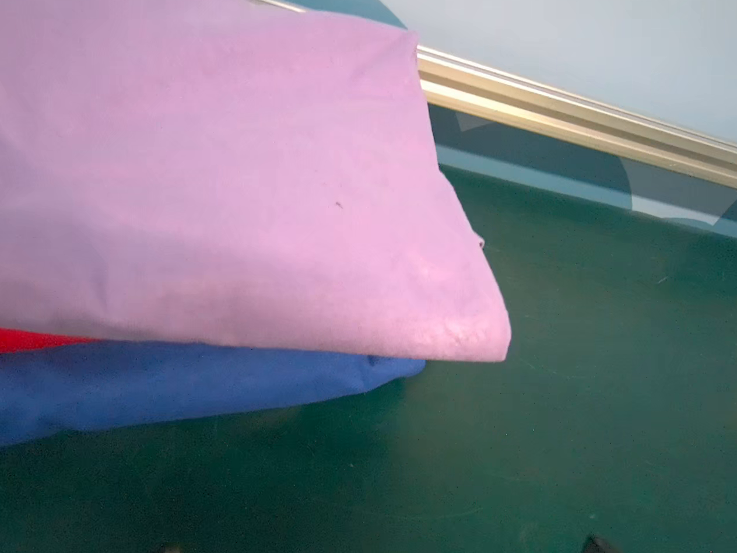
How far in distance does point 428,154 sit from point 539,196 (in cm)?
25.6

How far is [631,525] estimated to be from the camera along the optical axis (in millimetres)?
184

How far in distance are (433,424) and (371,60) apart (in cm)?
17.7

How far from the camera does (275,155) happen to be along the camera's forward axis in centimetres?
15.6

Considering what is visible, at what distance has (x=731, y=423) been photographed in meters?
0.247

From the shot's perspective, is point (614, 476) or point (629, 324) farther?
point (629, 324)

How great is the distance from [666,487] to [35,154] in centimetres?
31.0

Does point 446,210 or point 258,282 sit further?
point 446,210

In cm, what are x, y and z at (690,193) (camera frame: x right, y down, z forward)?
(35.8, -8.4, 43.1)

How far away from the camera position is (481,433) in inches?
7.96

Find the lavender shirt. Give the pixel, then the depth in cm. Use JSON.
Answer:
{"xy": [145, 174], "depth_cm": 13.0}

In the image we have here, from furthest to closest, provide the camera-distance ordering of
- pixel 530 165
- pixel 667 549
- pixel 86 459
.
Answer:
pixel 530 165
pixel 667 549
pixel 86 459

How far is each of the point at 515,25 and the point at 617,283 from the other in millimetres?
222

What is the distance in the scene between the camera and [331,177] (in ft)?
0.519

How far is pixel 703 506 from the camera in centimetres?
20.0

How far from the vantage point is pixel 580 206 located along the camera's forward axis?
402 millimetres

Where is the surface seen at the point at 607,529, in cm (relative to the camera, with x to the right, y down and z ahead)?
(12.0, 11.8, 18.0)

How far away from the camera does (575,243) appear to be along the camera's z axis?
0.355 metres
